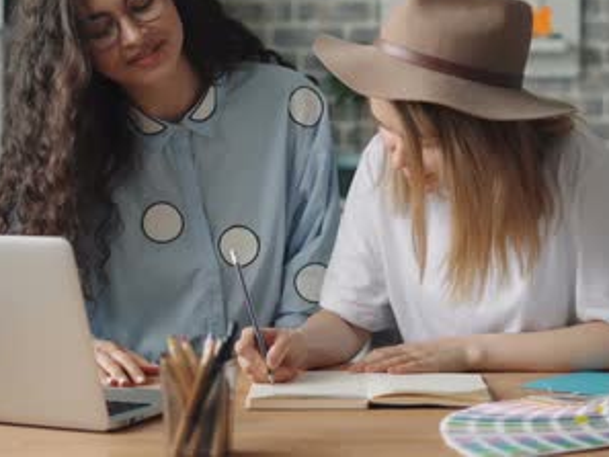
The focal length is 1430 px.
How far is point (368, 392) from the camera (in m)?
1.77
